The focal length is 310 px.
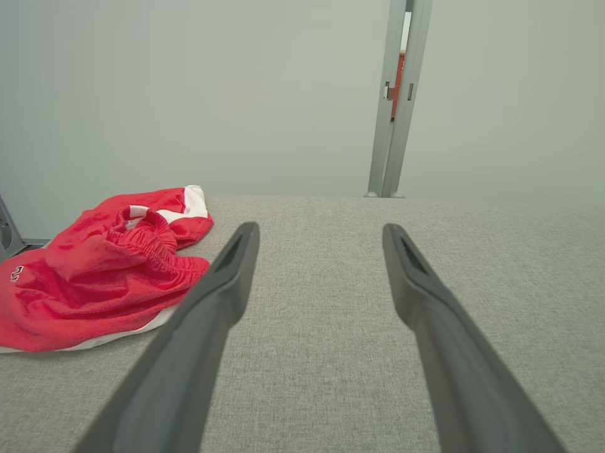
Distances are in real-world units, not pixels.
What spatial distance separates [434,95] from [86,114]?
787 millimetres

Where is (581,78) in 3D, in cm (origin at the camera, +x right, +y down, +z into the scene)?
(61.3, -32.5, 62.1)

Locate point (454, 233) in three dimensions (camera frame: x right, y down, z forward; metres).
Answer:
(0.184, 0.009, 0.364)

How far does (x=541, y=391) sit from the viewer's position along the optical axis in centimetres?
20.2

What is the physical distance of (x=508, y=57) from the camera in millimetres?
609

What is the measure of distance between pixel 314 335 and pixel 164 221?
0.653ft

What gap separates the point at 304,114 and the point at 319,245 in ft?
1.447

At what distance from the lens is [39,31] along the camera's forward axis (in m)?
0.606

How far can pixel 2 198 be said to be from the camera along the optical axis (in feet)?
2.644

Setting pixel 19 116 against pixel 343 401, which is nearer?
pixel 343 401

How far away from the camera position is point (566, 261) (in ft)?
1.041

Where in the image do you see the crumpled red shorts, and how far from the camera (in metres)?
[85, 284], 0.241 metres

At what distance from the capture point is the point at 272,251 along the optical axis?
33.0 cm

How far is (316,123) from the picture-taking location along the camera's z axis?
69.3cm

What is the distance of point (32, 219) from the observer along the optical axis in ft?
2.746

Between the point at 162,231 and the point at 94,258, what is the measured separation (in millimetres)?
90

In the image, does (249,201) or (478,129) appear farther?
(478,129)

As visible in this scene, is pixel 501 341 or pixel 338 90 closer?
pixel 501 341
